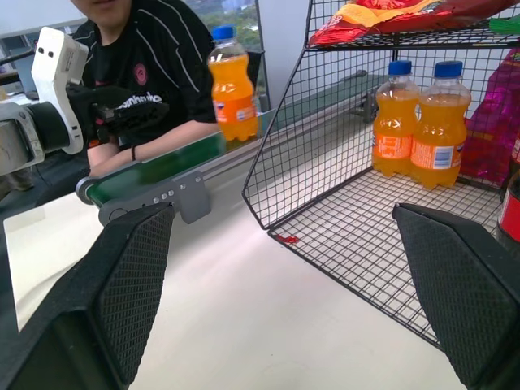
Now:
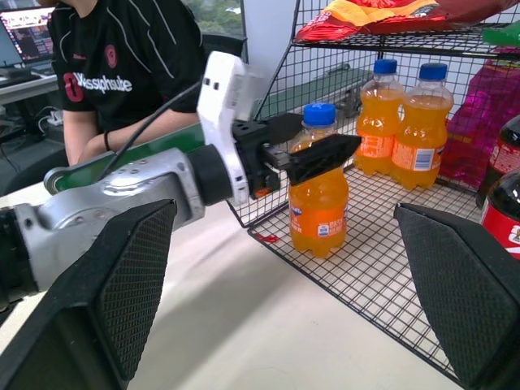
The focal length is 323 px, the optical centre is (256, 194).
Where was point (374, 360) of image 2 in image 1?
[396, 354]
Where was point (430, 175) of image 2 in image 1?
[450, 173]
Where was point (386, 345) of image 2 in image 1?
[409, 340]
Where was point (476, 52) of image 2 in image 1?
[486, 43]
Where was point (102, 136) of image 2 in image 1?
[129, 150]
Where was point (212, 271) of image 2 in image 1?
[234, 271]
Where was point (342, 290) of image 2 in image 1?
[363, 287]
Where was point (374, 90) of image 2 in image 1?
[390, 91]
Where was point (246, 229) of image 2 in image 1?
[266, 231]
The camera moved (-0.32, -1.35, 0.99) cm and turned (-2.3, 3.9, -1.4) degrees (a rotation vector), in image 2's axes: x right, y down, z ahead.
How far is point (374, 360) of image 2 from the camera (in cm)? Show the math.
In image 1: (396, 354)
Lens distortion: small
Corrected for the turn = (396, 354) rotated by (2.3, -3.9, 1.4) degrees = (365, 337)
Disparity in y = 337 - 360 = -23 px
Pixels from centre = 337 - 194 = 143 px
Depth = (focal length * move down - pixels from centre * move ahead) / disparity = (323 * (-1.35) - 143 * 0.99) / (-23) = (-436.05 - 141.57) / (-23) = -577.62 / (-23) = 25.1 cm
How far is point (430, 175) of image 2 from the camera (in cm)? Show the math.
In image 1: (450, 173)
Lens distortion: small
Corrected for the turn = (450, 173) rotated by (2.3, -3.9, 1.4) degrees = (422, 165)
Disparity in y = 165 - 175 = -10 px
Pixels from centre = 165 - 194 = -29 px
Depth = (focal length * move down - pixels from centre * move ahead) / disparity = (323 * (-1.35) - (-29) * 0.99) / (-10) = (-436.05 - (-28.71)) / (-10) = -407.34 / (-10) = 40.7 cm
